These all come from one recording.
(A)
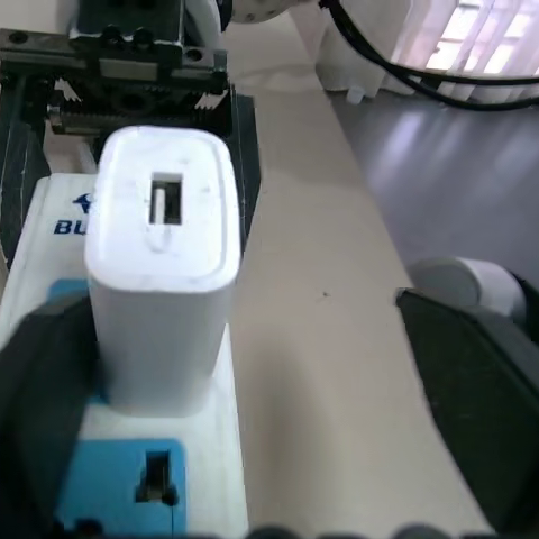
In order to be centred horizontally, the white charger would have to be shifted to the right.
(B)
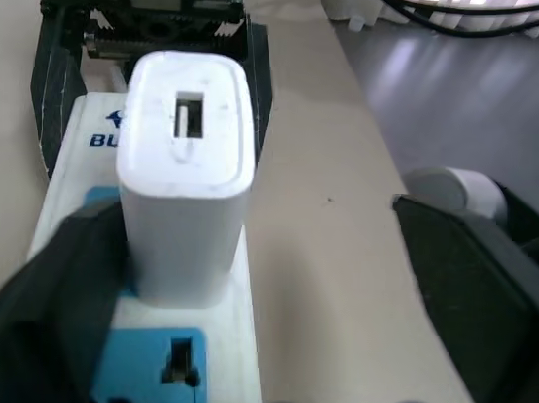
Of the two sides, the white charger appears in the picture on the left.
